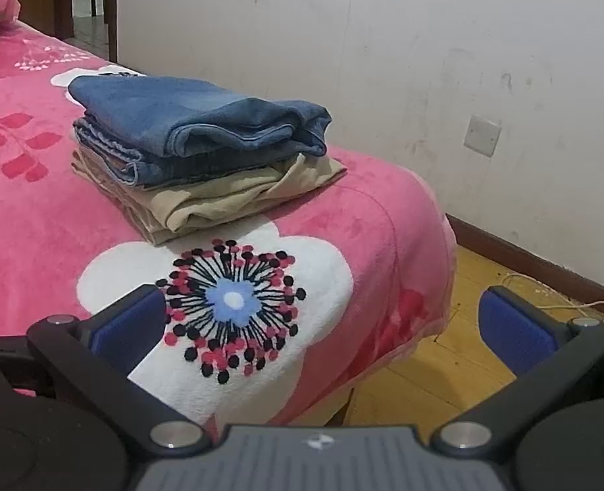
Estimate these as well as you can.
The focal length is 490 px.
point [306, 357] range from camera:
416 mm.
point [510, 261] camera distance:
1275 mm.
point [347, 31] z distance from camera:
1265 mm.
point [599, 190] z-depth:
1044 mm.
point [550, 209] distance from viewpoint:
1150 mm.
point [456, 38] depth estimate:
1094 mm.
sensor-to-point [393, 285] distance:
510 mm.
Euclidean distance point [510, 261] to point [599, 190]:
326 mm.
